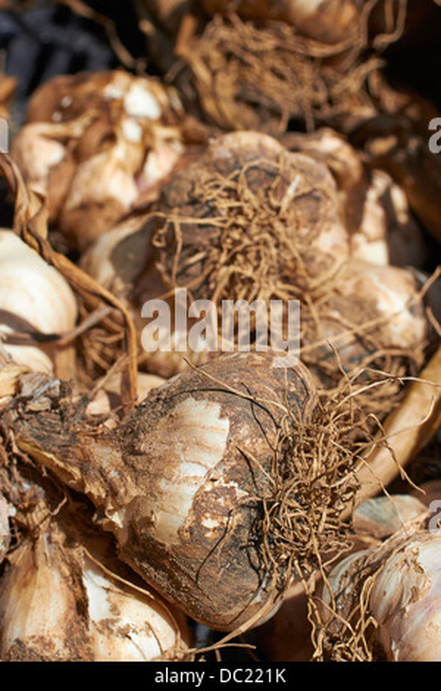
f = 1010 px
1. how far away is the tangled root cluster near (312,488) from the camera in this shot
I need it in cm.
The tangled root cluster near (312,488) lies at roughly 21.8 centimeters from the camera.
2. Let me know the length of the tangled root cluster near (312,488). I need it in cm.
The true length of the tangled root cluster near (312,488), not its pixel size, is 4.4 centimeters.
